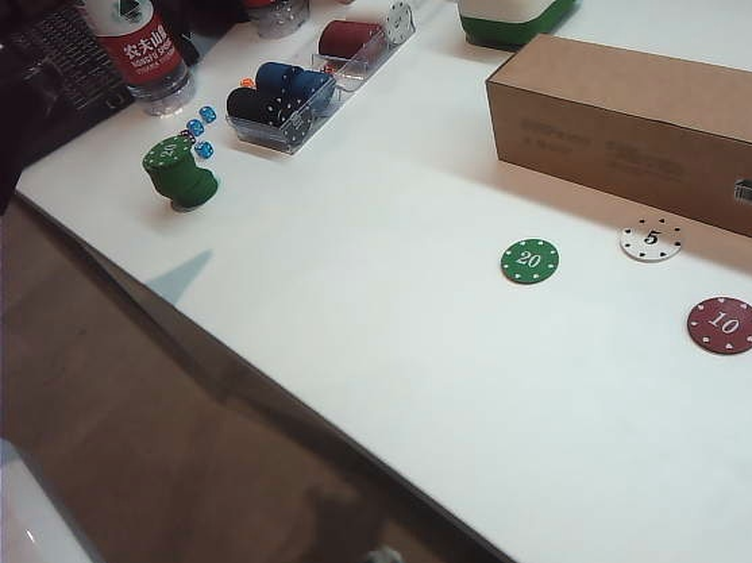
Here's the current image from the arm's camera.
- A person stands in front of the camera, facing it. Which of their hands, left or right, is farther from the brown cardboard box seen at x=748, y=154?
= right
- To centre the white chip seen at x=655, y=239 in the next shot, should the wrist yaw left or right?
= right
